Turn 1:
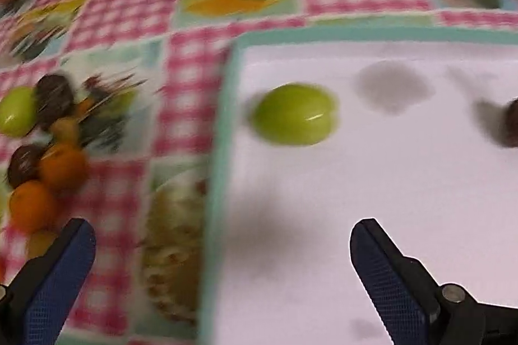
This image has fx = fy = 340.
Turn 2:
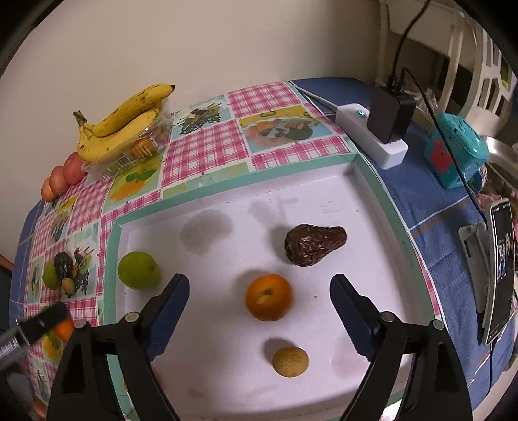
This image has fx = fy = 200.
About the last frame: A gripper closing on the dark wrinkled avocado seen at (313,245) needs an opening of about 1.2 in.
